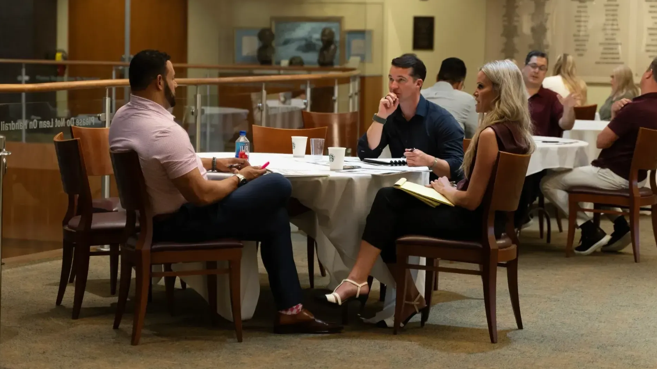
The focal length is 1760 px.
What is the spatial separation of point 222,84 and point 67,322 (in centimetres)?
560

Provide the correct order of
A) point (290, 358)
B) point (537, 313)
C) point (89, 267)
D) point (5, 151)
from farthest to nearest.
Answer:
point (89, 267)
point (537, 313)
point (290, 358)
point (5, 151)

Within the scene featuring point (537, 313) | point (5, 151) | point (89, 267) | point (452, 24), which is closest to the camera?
point (5, 151)

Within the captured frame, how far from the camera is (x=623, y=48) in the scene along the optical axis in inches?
739

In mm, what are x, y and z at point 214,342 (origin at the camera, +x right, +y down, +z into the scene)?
(-479, 660, 7347)

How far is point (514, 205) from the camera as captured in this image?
7.46 metres

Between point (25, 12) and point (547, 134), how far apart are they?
1137 centimetres

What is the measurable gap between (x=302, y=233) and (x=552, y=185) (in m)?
2.13

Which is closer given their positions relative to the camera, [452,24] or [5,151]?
[5,151]

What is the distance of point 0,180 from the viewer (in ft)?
18.8

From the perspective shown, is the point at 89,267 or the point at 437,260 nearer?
the point at 437,260

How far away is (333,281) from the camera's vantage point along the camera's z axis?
8.08 m

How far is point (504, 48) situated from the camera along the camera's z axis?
20331mm

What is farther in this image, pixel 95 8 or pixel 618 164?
pixel 95 8

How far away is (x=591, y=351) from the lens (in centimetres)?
730

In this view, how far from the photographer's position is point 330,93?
18.5 meters

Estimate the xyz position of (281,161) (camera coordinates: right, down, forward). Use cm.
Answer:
(-23, -11, 862)

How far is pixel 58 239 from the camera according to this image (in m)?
11.5

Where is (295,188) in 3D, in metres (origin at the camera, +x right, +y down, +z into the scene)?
(-0.14, 0.02, 7.72)

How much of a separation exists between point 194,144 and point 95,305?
4.35 metres

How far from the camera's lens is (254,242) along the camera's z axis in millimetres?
7925

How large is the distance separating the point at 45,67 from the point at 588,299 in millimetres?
13540

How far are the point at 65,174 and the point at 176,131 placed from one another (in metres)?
1.32
